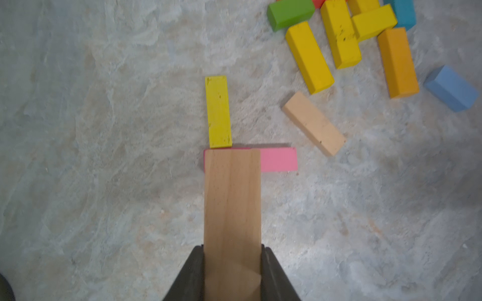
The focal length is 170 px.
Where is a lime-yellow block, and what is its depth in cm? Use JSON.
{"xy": [339, 26], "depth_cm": 22.9}
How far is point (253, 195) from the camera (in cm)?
8.2
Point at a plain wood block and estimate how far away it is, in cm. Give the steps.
Pixel: (233, 166)
Opposite edges: (204, 225), (260, 225)
Span in the image = 260 − 204 = 56 px
Real span ≈ 2.7 cm
Depth = focal length × real span ÷ span in the image = 170 × 2.7 ÷ 56 = 8.2 cm
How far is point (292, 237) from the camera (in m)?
0.22
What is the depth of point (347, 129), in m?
0.23
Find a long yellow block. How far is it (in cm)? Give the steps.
Pixel: (300, 38)
Opposite edges: (294, 25), (323, 89)
Span in the image = √((323 − 294)² + (89 − 25)²) = 70 px
Real span ≈ 9.1 cm
Depth = focal length × real span ÷ span in the image = 170 × 9.1 ÷ 70 = 22.1 cm
